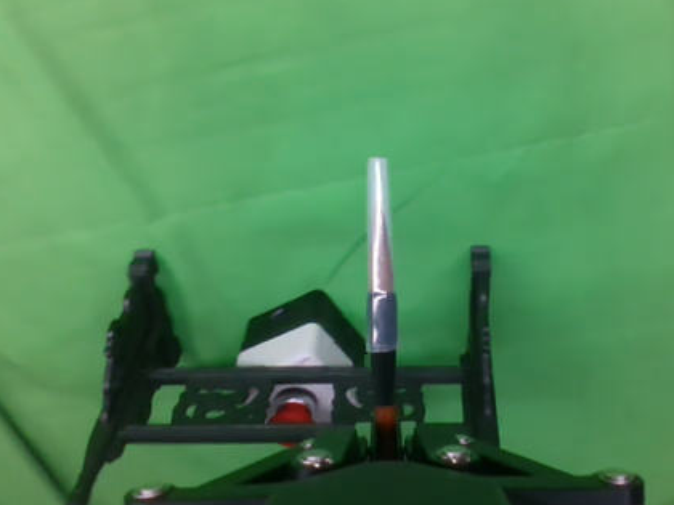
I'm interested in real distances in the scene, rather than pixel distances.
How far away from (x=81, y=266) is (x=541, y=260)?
0.337m

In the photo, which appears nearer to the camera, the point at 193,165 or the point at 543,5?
the point at 543,5

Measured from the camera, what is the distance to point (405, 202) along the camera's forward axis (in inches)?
19.48

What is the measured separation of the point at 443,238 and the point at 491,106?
10.7cm

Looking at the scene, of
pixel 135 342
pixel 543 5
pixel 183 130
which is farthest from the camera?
pixel 135 342

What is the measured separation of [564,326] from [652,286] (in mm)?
73

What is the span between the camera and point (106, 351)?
0.485 meters

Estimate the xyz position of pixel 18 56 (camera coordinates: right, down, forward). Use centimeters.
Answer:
(-18.9, -11.7, 45.0)

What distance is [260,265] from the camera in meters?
0.539

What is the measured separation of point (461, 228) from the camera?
50.5 centimetres

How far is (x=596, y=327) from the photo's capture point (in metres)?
0.554

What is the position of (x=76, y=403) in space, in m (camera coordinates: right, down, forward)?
(-0.223, 0.129, 0.650)

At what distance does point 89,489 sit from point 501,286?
0.306 m

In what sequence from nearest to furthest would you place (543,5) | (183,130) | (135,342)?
(543,5) < (183,130) < (135,342)

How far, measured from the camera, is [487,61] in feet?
1.395

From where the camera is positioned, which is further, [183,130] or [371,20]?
[183,130]

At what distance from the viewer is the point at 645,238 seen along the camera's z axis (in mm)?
496

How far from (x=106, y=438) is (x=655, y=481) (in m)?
0.493

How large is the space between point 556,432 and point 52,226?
0.445m

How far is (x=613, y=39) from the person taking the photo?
0.410 meters

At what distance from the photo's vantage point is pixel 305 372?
1.635ft

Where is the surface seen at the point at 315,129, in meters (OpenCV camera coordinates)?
(-0.014, -0.079, 0.464)

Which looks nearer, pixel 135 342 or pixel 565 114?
pixel 565 114
